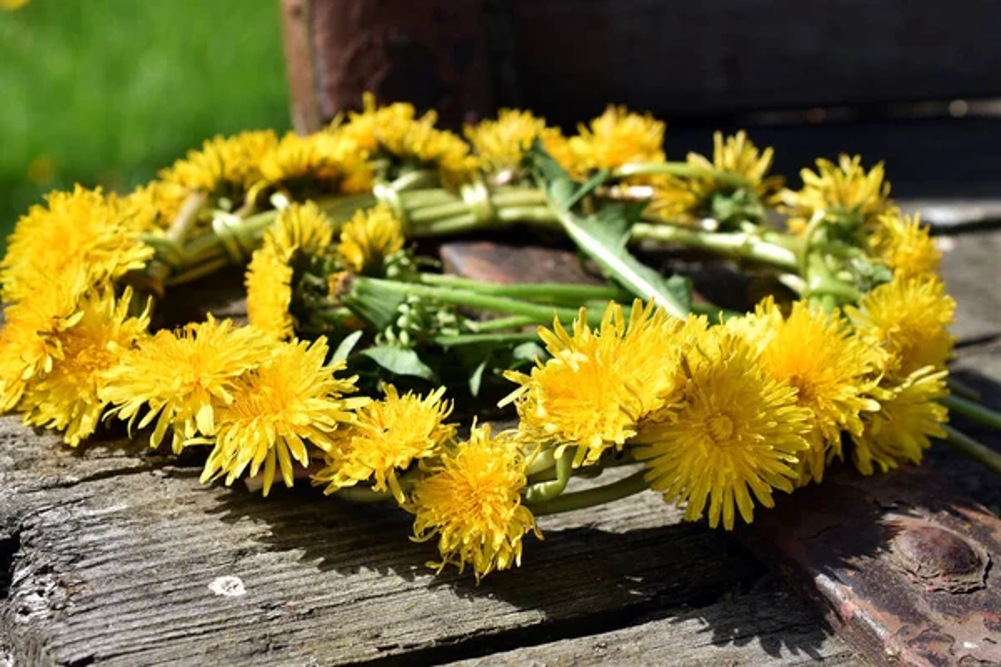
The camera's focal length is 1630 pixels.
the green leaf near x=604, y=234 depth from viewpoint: 456 millimeters
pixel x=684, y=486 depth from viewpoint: 349 millimeters
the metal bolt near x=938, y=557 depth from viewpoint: 361 millimeters
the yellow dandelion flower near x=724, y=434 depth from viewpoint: 346 millimeters
